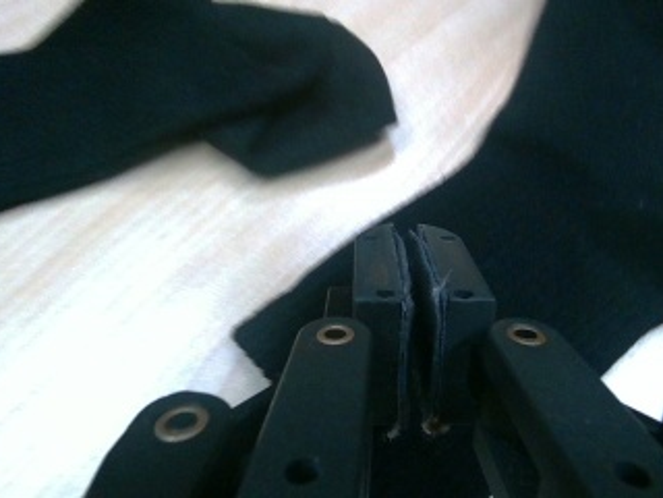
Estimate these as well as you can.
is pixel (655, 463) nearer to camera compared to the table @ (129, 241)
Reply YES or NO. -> YES
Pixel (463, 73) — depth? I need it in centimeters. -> about 17.5cm
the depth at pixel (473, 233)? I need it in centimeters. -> about 12.9cm
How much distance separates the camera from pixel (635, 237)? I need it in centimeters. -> about 12.4cm
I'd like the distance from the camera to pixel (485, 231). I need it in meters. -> about 0.129m
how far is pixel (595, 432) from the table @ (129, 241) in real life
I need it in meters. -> about 0.136m
